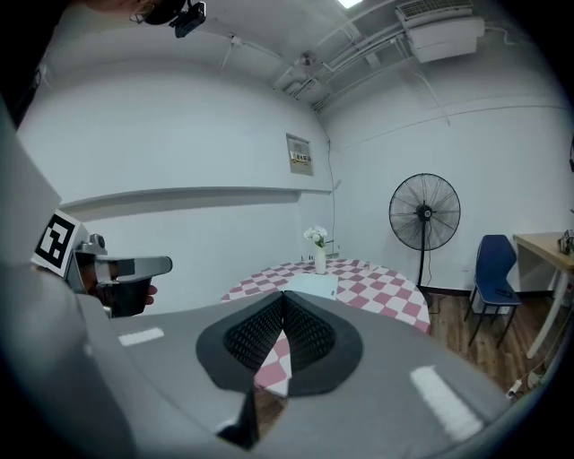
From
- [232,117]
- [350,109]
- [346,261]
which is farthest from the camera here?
[350,109]

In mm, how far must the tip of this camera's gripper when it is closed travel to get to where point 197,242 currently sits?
1246

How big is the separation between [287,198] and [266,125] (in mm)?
910

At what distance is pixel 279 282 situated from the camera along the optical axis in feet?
2.57

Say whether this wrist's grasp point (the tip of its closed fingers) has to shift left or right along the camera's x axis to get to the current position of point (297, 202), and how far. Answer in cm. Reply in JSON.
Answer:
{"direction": "right", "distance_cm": 16.8}

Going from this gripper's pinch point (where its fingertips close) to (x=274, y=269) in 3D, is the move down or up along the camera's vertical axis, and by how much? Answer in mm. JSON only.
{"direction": "down", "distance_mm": 271}

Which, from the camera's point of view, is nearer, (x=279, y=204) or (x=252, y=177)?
(x=252, y=177)

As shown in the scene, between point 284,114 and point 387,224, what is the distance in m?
1.95

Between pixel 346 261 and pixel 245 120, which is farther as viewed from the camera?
pixel 245 120

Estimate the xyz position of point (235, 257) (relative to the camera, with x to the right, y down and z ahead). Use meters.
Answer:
(-0.492, 0.306, 1.288)

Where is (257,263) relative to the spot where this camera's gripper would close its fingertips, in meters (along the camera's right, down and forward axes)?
(-0.288, 0.339, 1.323)

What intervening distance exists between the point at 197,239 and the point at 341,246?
1940mm

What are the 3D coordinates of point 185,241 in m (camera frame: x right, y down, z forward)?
(-0.861, 0.127, 1.020)

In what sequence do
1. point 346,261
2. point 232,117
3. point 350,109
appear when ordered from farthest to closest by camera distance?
point 350,109 → point 232,117 → point 346,261

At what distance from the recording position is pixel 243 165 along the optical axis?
1189mm

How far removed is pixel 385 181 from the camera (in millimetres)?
1441

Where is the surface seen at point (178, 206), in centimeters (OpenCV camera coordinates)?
(-91.2, -17.4, 99.2)

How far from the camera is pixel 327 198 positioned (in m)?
2.00

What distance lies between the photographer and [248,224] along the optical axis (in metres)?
1.38

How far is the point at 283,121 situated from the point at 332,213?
57.99 inches

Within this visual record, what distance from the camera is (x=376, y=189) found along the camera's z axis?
154.8 cm

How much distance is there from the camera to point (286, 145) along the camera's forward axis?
1.50 meters

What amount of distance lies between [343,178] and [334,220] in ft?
2.18

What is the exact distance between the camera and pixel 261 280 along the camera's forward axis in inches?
33.10

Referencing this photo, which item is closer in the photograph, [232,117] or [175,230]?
[175,230]

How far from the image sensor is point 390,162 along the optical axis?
1.34 metres

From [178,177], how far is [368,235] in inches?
86.67
